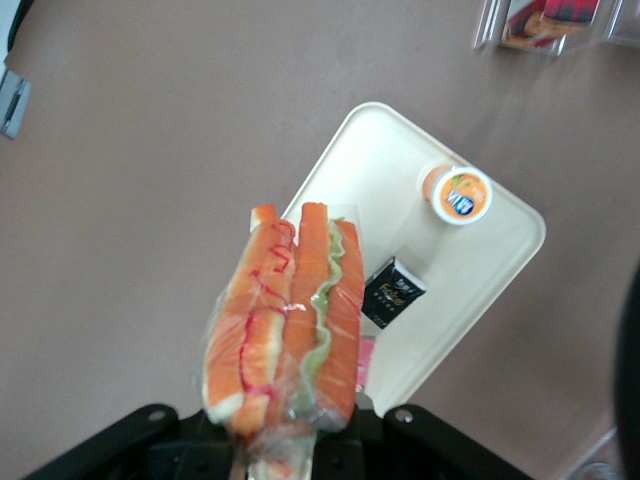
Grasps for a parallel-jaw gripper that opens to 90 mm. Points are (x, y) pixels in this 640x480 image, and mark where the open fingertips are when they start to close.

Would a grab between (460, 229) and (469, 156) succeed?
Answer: Yes

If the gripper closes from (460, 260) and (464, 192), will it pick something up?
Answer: No

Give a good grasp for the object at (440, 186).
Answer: [[435, 225], [475, 158]]

